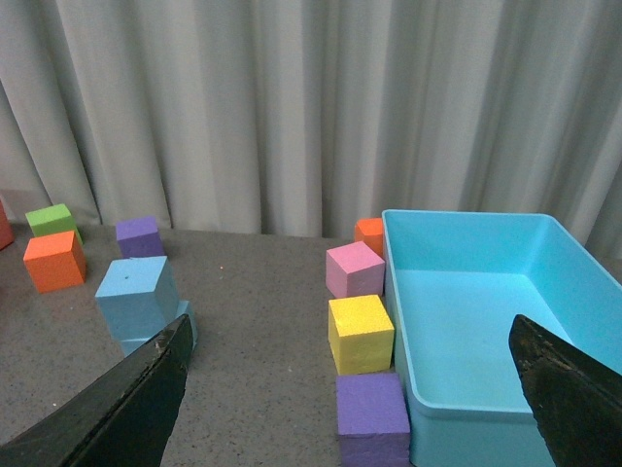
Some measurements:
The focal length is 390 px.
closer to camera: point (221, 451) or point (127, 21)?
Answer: Point (221, 451)
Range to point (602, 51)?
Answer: 21.0 inches
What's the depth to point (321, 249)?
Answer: 26.3 inches
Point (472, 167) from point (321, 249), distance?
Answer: 11.1 inches
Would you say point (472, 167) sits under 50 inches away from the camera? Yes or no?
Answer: Yes
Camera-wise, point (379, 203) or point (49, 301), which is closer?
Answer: Point (49, 301)
